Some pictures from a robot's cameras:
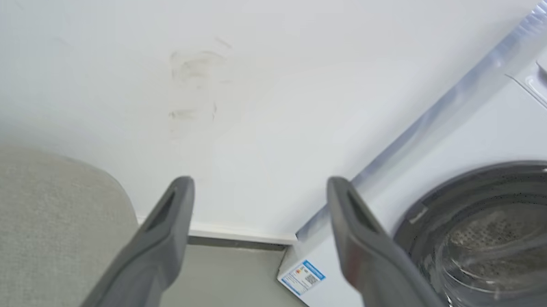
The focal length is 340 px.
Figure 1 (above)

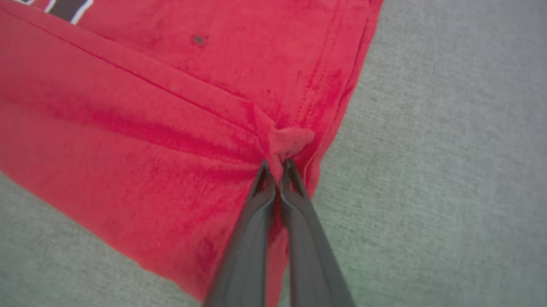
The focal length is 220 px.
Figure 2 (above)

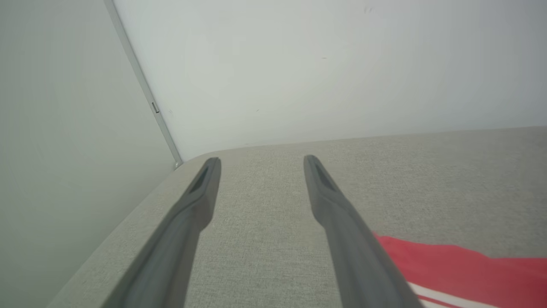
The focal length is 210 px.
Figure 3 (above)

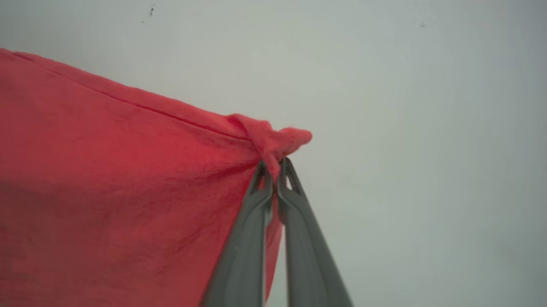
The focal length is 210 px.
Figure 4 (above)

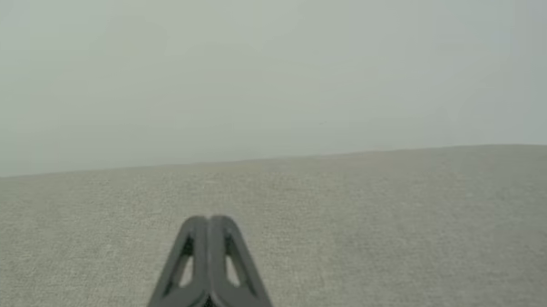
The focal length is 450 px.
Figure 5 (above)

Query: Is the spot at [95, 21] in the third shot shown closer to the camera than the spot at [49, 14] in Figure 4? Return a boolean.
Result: False
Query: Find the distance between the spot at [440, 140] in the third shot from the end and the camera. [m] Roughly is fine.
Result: 0.38 m.
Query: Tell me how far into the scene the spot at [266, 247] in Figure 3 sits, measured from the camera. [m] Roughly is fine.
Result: 0.24 m.
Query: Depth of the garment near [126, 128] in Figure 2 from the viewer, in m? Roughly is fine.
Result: 0.10 m.
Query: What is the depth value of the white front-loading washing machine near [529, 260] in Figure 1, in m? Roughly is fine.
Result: 0.70 m.
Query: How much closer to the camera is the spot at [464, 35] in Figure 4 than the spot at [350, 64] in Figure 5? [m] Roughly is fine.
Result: 0.36 m.
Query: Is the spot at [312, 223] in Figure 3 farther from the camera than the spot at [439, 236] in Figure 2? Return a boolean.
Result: True
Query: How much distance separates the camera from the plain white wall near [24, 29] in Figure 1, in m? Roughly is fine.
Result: 0.41 m.
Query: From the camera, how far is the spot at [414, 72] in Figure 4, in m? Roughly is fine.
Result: 0.29 m.
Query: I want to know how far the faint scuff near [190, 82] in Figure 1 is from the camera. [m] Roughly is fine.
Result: 0.55 m.
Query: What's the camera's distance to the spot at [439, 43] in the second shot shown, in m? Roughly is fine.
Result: 0.12 m.
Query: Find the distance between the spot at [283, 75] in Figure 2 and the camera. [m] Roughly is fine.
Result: 0.11 m.
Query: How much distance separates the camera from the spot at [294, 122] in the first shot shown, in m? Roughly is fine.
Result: 0.69 m.
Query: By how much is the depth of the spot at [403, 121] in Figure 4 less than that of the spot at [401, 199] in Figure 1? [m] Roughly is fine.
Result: 0.45 m.
